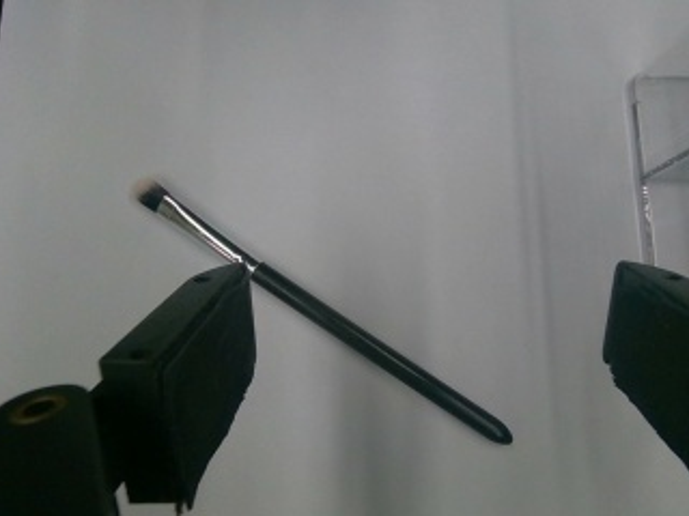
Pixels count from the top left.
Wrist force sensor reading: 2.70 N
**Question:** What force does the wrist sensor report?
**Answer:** 2.70 N

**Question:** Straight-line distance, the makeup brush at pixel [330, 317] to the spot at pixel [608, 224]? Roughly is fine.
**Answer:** Approximately 0.11 m.

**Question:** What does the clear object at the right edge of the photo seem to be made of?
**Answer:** It seems to be made of transparent plastic.

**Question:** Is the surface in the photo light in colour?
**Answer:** Yes, it is.

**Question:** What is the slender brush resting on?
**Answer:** The brush is resting on a plain, pale surface.

